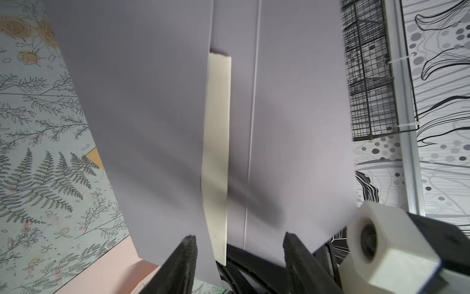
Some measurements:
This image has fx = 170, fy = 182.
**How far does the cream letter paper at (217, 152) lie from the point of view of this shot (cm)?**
The cream letter paper at (217, 152) sits about 9.2 centimeters away.

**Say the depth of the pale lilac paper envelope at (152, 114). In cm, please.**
I'd estimate 9.0 centimeters.

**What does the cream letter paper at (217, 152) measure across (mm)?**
It's about 15 millimeters across.

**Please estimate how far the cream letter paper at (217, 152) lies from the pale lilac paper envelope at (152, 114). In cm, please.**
That's roughly 4.0 centimeters.

